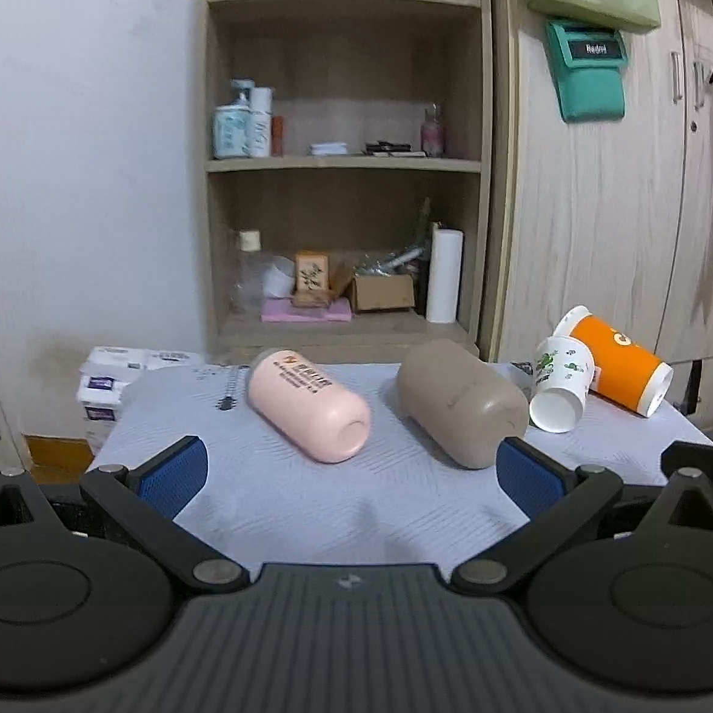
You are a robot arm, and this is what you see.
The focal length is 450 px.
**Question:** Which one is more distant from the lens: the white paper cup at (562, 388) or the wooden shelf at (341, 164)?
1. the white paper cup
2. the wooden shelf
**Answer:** 2

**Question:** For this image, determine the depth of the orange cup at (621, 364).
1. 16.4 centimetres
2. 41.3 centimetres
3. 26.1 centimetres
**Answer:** 2

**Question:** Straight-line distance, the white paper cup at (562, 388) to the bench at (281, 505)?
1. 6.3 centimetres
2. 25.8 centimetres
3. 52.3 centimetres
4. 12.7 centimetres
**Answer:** 2

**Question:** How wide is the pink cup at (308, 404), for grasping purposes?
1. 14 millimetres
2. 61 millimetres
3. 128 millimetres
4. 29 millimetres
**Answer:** 2

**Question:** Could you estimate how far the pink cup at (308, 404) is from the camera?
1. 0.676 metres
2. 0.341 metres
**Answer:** 2

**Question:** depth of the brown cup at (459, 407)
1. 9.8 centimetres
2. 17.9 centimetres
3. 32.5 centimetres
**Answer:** 3

